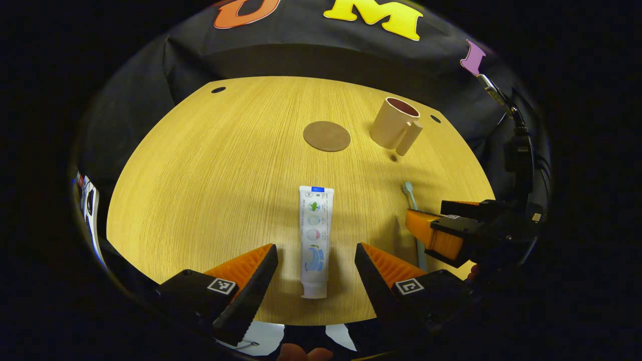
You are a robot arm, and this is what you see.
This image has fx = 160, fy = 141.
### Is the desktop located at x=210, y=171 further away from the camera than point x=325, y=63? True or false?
false

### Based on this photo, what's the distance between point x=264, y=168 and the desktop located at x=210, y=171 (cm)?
11.1 cm

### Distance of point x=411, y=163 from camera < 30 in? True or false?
true

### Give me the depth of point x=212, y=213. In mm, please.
223 mm

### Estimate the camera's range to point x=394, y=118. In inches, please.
11.6 in

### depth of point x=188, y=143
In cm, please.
28.2 cm

